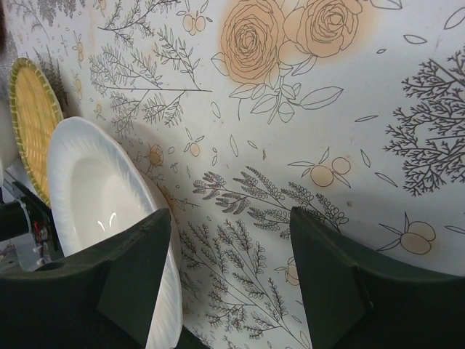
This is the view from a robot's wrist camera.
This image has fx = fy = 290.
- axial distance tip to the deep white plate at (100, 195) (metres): 0.081
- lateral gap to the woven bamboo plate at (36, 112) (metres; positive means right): -0.243
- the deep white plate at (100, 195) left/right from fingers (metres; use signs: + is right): -0.126
